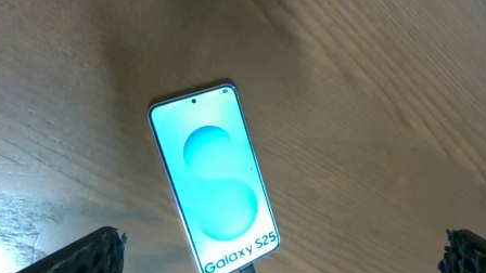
* **gripper advance to level with the phone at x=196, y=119 (millimetres):** 171
* **the phone left or right of hand:** left
